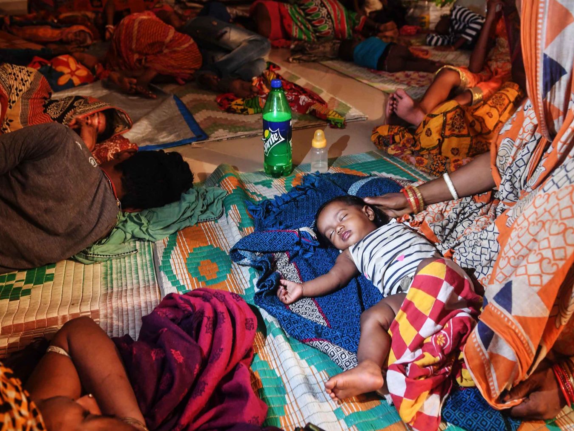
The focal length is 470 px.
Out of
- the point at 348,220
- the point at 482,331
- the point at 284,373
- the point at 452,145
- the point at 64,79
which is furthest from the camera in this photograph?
the point at 64,79

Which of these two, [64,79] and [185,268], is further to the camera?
[64,79]

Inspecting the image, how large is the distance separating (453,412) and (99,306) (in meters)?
1.19

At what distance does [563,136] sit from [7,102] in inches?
93.9

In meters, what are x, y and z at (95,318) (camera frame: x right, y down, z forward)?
(-0.64, 0.34, 1.58)

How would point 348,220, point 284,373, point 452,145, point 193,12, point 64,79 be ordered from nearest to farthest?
point 284,373 < point 348,220 < point 452,145 < point 64,79 < point 193,12

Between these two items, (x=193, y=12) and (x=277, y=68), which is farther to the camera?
(x=193, y=12)

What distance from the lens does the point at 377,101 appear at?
357 centimetres

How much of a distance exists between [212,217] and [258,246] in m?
0.41

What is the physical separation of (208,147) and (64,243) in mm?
1235

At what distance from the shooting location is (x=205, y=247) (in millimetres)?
1952

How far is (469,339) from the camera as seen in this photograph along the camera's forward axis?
1.13 metres

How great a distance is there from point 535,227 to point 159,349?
975 mm

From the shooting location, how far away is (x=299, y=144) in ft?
9.49

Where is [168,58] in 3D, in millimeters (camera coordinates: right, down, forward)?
(-951, -1259, 3785)

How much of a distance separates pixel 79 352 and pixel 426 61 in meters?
3.80

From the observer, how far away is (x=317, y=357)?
4.73 ft

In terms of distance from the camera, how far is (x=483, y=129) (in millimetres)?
2531

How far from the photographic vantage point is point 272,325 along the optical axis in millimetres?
1524

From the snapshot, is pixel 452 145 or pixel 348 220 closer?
pixel 348 220

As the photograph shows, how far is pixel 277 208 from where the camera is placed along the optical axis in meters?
2.11

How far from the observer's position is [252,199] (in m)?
2.25

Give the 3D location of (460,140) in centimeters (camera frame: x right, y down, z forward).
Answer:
(93, -40, 247)
